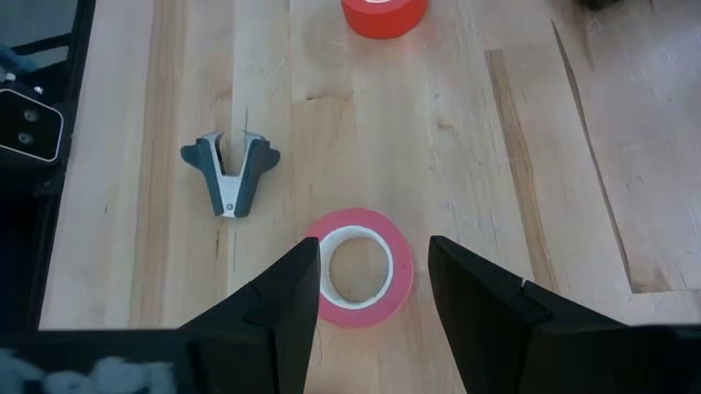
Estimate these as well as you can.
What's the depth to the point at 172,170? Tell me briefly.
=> Somewhere near 0.254 m.
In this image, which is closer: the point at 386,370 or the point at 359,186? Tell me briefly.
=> The point at 386,370 is closer to the camera.
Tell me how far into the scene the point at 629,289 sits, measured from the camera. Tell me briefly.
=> The camera is 0.177 m from the point at 629,289.
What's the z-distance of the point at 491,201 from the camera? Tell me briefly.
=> It's roughly 0.203 m from the lens.
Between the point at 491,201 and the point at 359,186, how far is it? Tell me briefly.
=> About 0.077 m apart.
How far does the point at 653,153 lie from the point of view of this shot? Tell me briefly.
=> The depth is 0.192 m.
